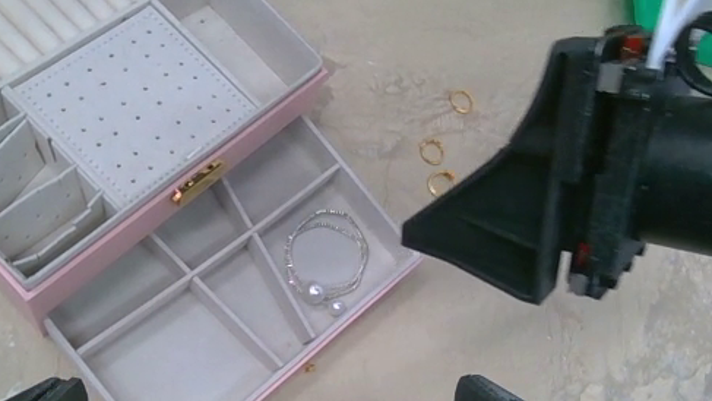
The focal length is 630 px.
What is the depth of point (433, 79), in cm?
52.1
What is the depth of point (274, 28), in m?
0.400
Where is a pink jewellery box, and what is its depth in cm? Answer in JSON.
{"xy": [65, 66], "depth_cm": 35.4}
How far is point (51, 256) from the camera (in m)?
0.325
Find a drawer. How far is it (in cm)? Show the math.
Location: (189, 330)
Edge pixels: (106, 399), (360, 184)
Apparent size = sqrt((360 - 106)^2 + (399 - 184)^2) = 333 px
Real size: about 21.9 cm
Distance from the camera = focal length * real size / apparent size = 630 * 21.9 / 333 = 41.4 cm
